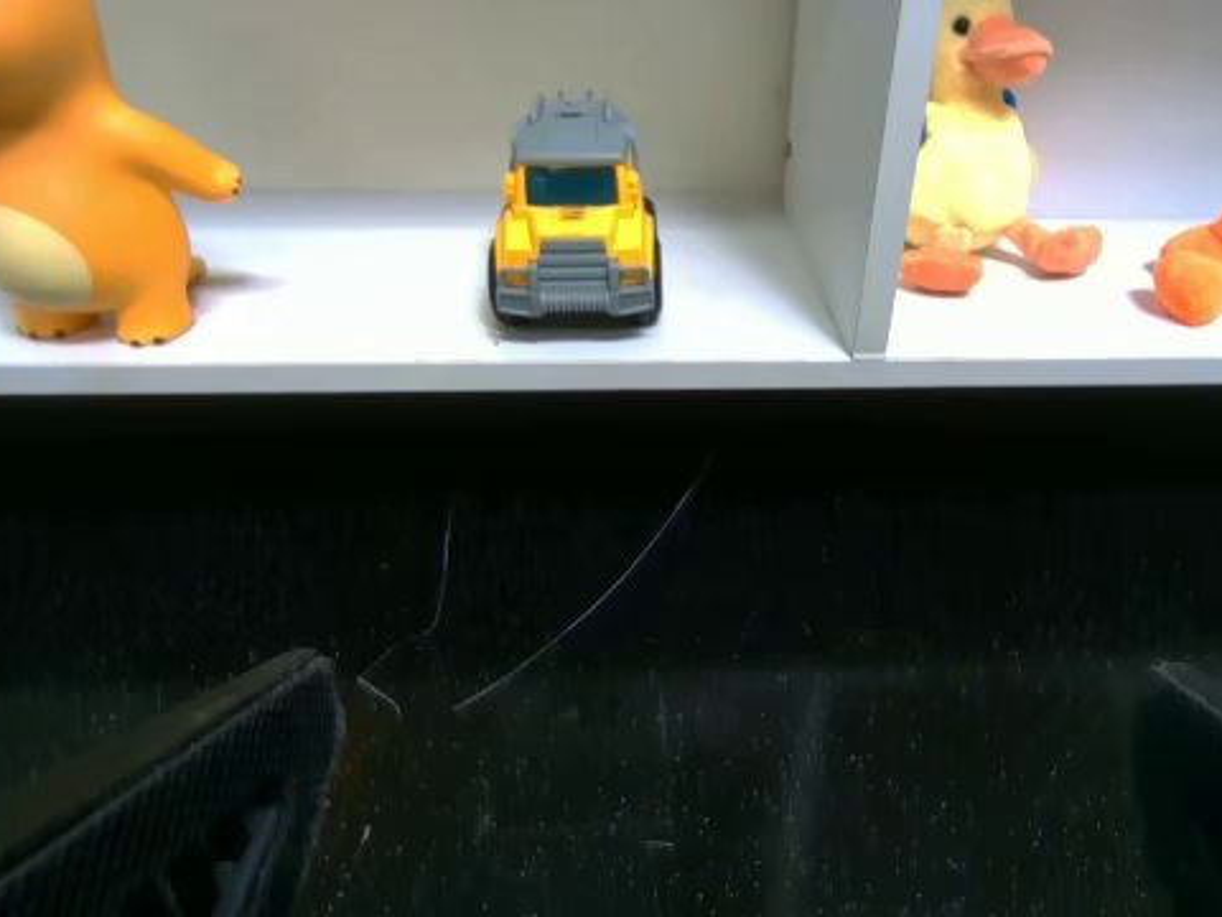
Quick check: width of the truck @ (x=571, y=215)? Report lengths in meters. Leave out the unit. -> 0.052
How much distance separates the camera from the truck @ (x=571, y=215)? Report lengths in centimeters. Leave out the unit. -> 28.0
